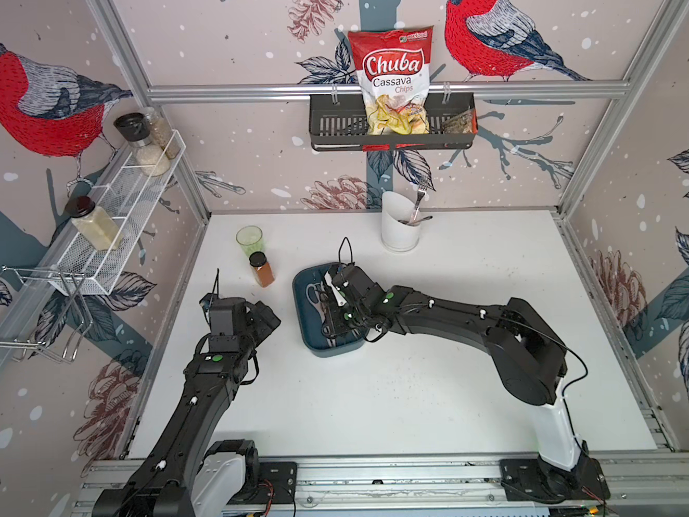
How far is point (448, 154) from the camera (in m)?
1.151
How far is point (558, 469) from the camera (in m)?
0.636
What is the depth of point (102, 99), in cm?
82.9
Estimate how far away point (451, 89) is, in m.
0.915
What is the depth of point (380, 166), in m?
1.175
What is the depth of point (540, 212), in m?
1.221
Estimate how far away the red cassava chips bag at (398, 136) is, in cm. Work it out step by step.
Physical span ≈ 14.6 cm
Opposite edges: (368, 136), (429, 135)
Apparent span = √((429 - 368)² + (136 - 135)²) = 61 px
Focal length ≈ 380 px
Distance = focal length × physical span / apparent span = 380 × 14.6 / 61 = 91.0 cm
